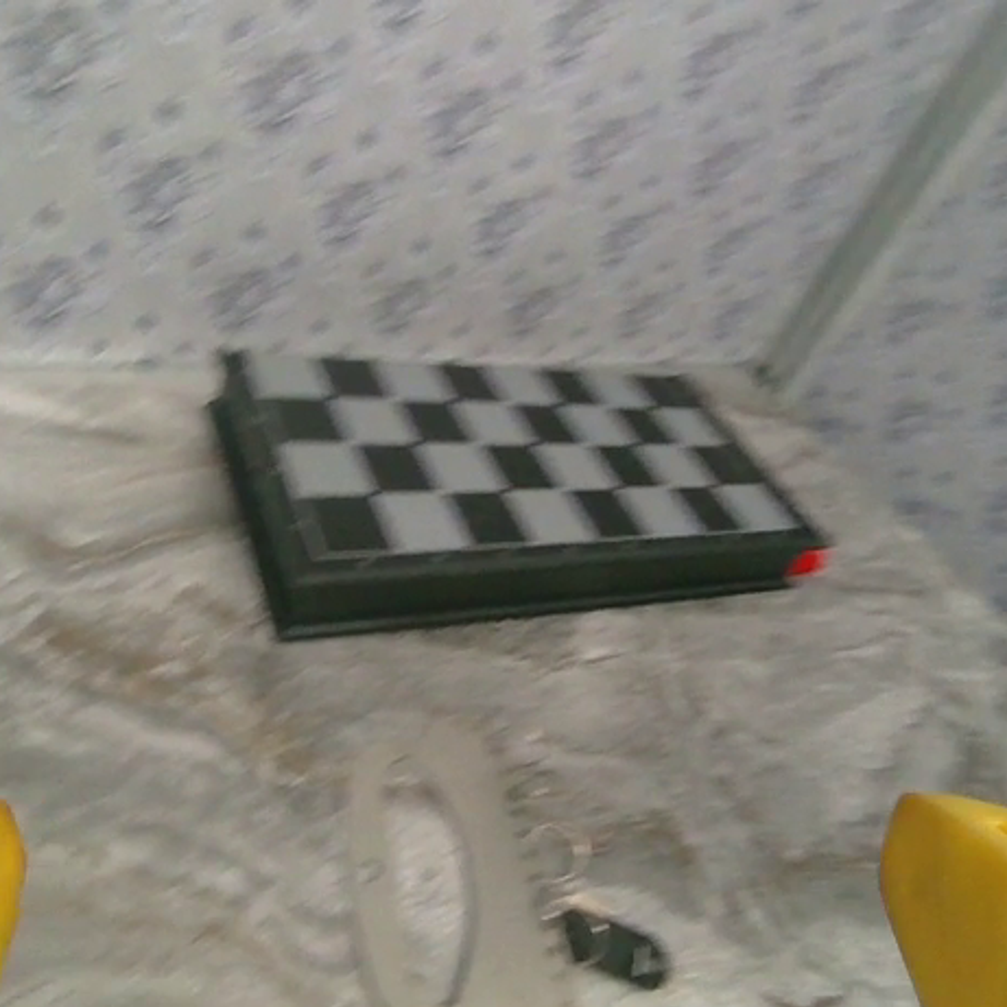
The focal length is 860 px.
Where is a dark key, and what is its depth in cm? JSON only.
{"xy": [612, 951], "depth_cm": 34.4}
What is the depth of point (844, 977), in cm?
37.0
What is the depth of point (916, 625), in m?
0.582
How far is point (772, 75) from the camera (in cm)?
60.8
